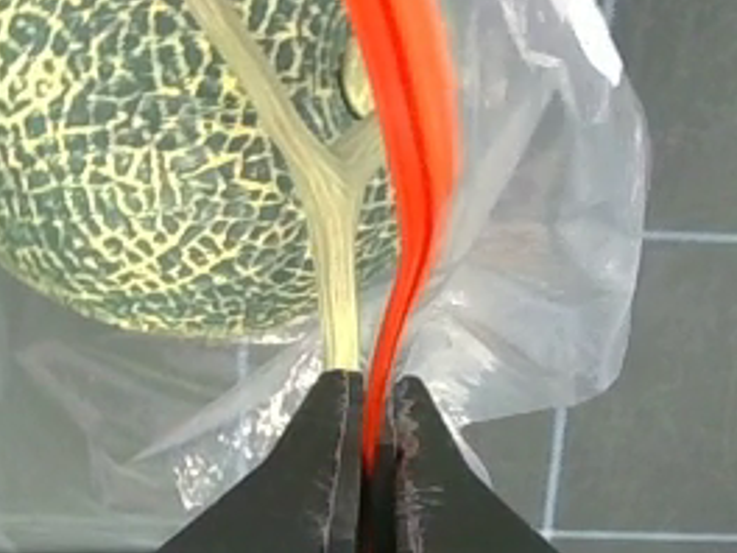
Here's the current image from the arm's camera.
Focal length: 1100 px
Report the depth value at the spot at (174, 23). 0.20m
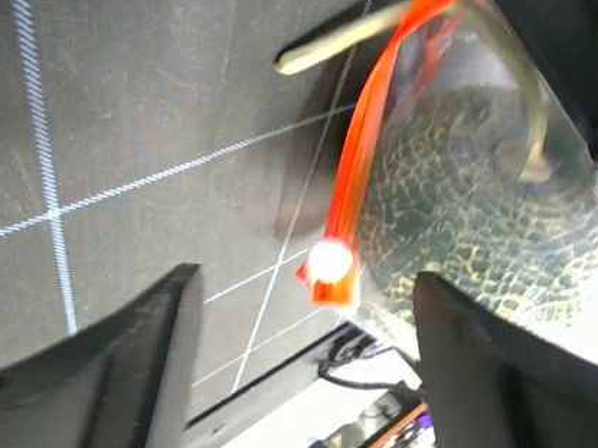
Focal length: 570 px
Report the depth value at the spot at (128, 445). 0.09m
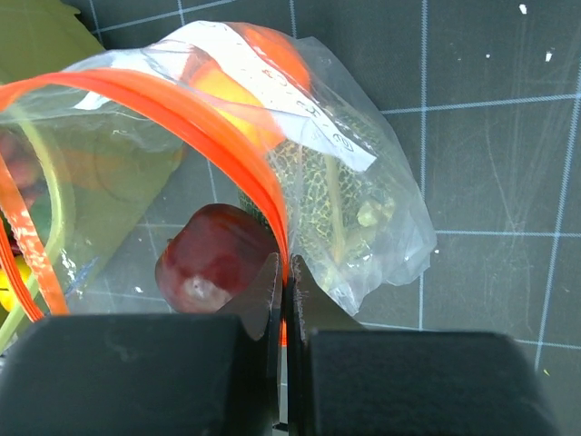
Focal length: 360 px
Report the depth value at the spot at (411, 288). 0.35m
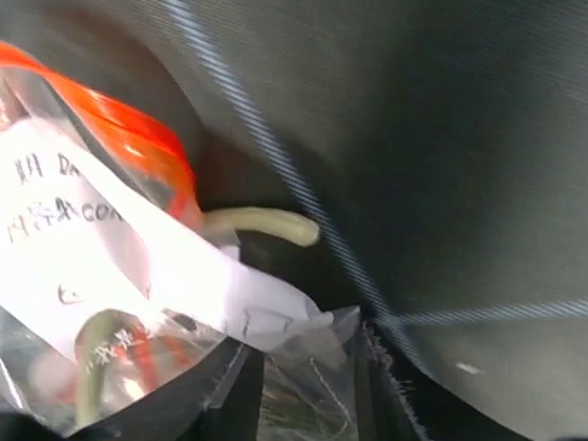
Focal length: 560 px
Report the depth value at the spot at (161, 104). 0.13m
